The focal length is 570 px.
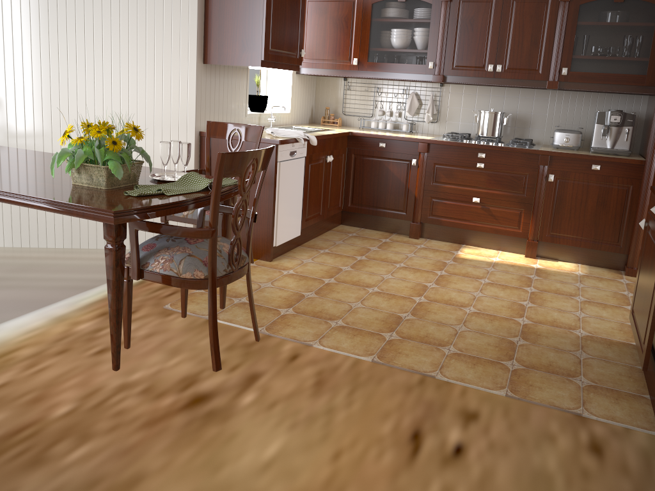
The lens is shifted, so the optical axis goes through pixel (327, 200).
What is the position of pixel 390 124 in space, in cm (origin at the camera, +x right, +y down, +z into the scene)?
(56, -68, 503)

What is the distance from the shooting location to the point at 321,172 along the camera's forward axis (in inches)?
170

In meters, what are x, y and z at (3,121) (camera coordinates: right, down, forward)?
(-2.04, -0.49, 3.56)

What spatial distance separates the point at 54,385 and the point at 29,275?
52.2 inches

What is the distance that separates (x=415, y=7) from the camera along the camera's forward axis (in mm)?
4459

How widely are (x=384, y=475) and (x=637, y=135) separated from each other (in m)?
3.71

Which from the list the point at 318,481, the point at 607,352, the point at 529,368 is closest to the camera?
the point at 318,481

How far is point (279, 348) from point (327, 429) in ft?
2.08

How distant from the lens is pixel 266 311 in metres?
2.92

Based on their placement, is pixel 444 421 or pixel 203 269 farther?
pixel 444 421

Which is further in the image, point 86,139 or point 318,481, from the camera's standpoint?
point 86,139

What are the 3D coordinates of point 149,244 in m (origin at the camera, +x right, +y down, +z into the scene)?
(-0.62, 0.15, 1.97)

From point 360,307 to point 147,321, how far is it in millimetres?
1100

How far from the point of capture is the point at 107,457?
1746 mm

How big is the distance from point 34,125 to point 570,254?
3.81m

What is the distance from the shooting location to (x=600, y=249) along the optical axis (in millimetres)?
4083

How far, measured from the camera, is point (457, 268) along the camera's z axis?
12.7 ft

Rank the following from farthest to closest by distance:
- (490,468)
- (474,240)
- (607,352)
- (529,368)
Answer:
1. (474,240)
2. (607,352)
3. (529,368)
4. (490,468)

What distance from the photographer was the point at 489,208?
4351mm

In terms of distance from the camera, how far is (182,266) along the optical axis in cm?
187

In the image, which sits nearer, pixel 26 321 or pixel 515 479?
pixel 515 479

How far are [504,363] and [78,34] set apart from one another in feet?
10.2

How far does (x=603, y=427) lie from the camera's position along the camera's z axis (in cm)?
209
